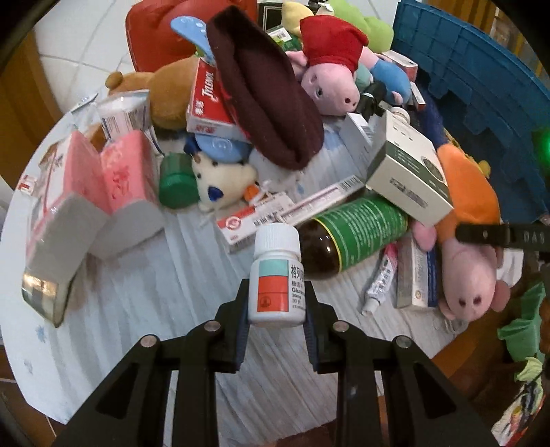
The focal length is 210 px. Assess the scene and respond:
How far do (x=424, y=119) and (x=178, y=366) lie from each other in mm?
510

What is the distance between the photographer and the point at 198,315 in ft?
0.525

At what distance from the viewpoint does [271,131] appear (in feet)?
0.492

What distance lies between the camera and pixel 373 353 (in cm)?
6.5

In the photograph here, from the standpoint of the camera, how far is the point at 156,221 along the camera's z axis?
0.574ft

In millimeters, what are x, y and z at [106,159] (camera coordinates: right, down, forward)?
(-180, -78, 163)

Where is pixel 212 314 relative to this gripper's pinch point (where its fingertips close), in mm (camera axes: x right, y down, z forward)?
(-51, 33, 31)

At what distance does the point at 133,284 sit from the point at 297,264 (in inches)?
6.36

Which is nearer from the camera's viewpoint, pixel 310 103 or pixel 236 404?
pixel 236 404

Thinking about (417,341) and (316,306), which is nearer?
(316,306)

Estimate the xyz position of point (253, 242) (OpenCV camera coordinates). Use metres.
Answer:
(-0.019, 0.009, 0.191)

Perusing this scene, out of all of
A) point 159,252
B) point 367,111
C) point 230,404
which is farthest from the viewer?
point 367,111

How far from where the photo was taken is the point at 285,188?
20.4 cm

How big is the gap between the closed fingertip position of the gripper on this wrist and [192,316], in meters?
0.082

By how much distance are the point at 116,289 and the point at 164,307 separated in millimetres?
61

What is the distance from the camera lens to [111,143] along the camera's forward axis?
0.178 m

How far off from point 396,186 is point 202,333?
0.167m

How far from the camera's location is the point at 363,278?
0.182 metres

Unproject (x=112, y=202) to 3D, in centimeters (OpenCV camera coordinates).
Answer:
(-13.8, -2.6, 14.1)

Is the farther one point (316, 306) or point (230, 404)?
point (230, 404)

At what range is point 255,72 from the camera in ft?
0.492

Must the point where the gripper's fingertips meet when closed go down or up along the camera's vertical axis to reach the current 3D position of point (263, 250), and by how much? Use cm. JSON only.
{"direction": "up", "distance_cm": 2.6}

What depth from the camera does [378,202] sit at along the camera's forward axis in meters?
0.166

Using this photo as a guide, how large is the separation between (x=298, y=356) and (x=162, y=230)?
0.565 ft

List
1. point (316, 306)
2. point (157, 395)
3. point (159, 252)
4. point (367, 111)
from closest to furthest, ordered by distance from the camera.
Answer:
point (157, 395) < point (316, 306) < point (159, 252) < point (367, 111)

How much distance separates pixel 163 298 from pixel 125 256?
6.5 cm

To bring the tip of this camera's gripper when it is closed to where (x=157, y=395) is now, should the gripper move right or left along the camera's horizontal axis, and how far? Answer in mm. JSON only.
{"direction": "left", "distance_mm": 39}
